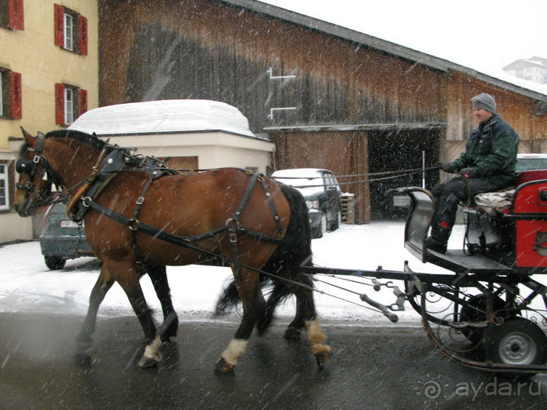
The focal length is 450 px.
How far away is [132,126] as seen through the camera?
13.1 meters

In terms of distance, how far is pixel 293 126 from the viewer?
1542 centimetres

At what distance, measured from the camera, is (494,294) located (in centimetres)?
387

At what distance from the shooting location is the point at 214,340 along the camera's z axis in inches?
185

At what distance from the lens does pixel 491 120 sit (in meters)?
3.91

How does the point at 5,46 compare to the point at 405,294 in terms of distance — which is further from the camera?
the point at 5,46

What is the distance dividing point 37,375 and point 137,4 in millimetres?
15862

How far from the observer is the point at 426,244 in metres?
3.80

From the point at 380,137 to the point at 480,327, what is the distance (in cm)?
1440

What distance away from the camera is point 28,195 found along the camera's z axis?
432 centimetres

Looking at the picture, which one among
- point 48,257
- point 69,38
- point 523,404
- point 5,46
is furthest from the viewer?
point 69,38

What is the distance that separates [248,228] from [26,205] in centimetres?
223

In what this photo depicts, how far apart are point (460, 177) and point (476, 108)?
0.64 meters

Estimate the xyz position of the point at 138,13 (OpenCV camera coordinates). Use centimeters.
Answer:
(-499, -708, 1664)

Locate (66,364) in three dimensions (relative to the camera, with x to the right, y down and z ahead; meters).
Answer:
(-1.90, 1.46, 4.13)

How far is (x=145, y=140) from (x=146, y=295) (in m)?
6.90

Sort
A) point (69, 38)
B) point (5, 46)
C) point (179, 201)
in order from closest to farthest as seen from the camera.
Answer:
1. point (179, 201)
2. point (5, 46)
3. point (69, 38)

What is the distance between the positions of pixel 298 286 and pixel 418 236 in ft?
3.90

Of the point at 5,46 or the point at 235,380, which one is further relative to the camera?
the point at 5,46

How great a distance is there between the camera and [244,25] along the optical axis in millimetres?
15844

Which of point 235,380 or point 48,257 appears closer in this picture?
point 235,380

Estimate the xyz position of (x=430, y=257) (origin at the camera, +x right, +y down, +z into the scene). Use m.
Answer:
(1.32, 0.44, 3.79)

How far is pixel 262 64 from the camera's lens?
621 inches
